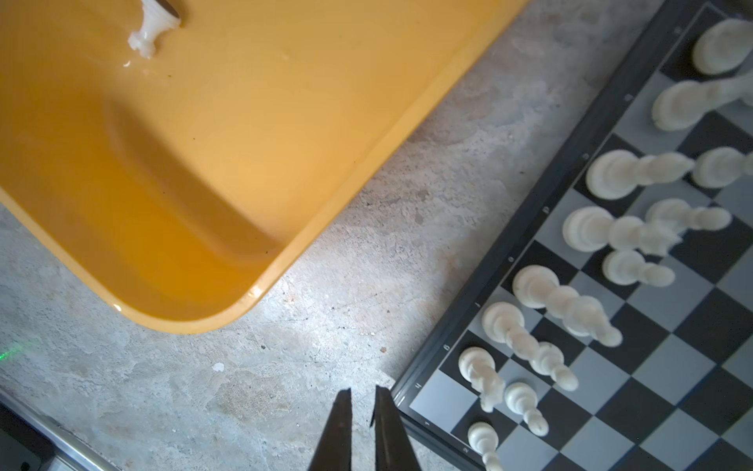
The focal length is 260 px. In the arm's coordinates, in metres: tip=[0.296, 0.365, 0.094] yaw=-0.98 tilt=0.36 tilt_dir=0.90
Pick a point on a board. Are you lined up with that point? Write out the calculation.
Board: at (657, 409)
Spot straight below the gripper: (373, 321)
Gap right in the picture ≈ 0.153 m
Gap up in the picture ≈ -0.032 m
Picture right, in the arm's axes = (cos(yaw), sin(yaw)) = (cos(-0.98), sin(-0.98)) = (0.557, -0.830)
Picture up, in the arm's axes = (-sin(yaw), cos(yaw)) = (0.830, 0.557)
Move = gap right × picture right + gap up × picture up = 0.153 × (0.557, -0.830) + (-0.032) × (0.830, 0.557) = (0.059, -0.145) m
Goal = tip + move = (0.296, 0.365) + (0.059, -0.145) = (0.355, 0.220) m
Distance to move = √(0.059² + (-0.145)²) = 0.157 m
Lined up (within 0.02 m)? 0.157 ≥ 0.02, so no
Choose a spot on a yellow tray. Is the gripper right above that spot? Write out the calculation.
Yellow tray: at (181, 165)
Spot straight below the gripper: (373, 321)
Gap right in the picture ≈ -0.117 m
Gap up in the picture ≈ 0.092 m
Picture right, in the arm's axes = (cos(yaw), sin(yaw)) = (cos(-0.98), sin(-0.98)) = (0.557, -0.830)
Picture up, in the arm's axes = (-sin(yaw), cos(yaw)) = (0.830, 0.557)
Move = gap right × picture right + gap up × picture up = -0.117 × (0.557, -0.830) + 0.092 × (0.830, 0.557) = (0.011, 0.148) m
Goal = tip + move = (0.296, 0.365) + (0.011, 0.148) = (0.307, 0.513) m
Distance to move = √(0.011² + 0.148²) = 0.148 m
Lined up (within 0.02 m)? 0.148 ≥ 0.02, so no
